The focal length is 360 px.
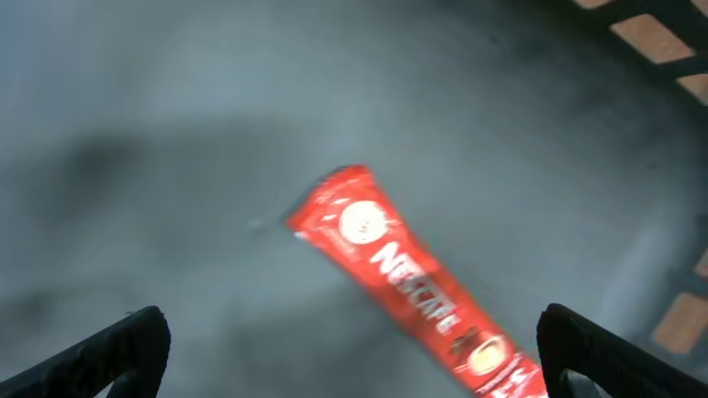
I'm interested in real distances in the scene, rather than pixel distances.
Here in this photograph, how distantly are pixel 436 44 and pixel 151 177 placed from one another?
0.360 ft

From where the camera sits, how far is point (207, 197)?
12.5 cm

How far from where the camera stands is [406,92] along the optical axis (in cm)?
13.1

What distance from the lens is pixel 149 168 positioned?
119mm

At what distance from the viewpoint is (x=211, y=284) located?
0.132 metres

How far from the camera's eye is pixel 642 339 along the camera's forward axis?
16.3 centimetres

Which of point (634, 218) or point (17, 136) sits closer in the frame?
point (17, 136)

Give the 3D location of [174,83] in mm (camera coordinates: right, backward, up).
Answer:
(-58, -115, 37)

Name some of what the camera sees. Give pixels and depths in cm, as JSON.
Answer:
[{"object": "red Nescafe stick", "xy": [415, 282], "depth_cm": 14.6}]

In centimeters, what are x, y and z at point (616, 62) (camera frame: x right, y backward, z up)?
(9.9, -13.5, 5.2)

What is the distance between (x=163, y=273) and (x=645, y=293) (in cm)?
20.8

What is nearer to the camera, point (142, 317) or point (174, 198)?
point (142, 317)

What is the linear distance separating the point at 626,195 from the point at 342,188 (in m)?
0.129

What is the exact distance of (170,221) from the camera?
124mm

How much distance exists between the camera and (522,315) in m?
0.163

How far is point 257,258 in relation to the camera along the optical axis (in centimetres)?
13.3

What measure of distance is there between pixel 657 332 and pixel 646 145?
0.084m
